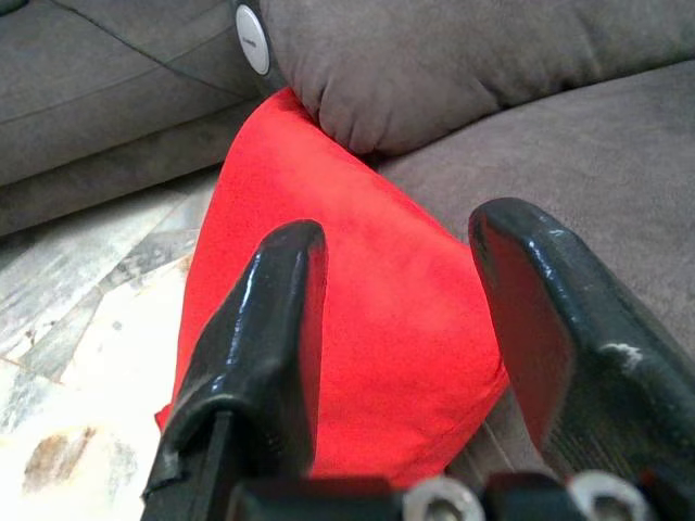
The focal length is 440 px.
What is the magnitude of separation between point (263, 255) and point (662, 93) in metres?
0.385

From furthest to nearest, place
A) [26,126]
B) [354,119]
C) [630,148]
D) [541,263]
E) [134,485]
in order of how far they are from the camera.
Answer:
1. [26,126]
2. [134,485]
3. [354,119]
4. [630,148]
5. [541,263]

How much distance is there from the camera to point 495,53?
0.355 m

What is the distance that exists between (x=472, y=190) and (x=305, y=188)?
119mm

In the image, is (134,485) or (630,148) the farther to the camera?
(134,485)

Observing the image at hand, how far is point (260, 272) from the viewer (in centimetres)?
7.1

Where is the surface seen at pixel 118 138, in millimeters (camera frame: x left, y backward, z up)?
(466, -894, 235)

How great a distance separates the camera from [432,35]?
0.344 meters

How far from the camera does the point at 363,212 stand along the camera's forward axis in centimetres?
26.8

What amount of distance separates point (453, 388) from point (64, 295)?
3.188 ft

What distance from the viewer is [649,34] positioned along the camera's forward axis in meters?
0.376

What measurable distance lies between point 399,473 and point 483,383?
0.270ft

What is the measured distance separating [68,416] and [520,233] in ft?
2.867

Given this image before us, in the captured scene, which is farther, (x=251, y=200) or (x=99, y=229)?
(x=99, y=229)

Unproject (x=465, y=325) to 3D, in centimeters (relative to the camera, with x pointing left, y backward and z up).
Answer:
(-5.3, -19.9, -3.2)

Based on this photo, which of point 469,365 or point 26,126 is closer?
point 469,365

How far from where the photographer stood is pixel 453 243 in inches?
8.95

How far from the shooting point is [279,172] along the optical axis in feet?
1.134

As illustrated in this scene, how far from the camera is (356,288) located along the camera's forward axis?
0.238 metres

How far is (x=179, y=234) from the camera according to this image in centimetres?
99.4

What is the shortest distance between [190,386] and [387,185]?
258 mm

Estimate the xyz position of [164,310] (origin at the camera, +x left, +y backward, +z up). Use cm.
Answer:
(35.6, -85.4, -11.2)

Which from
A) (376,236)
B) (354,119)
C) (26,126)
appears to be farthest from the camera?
(26,126)
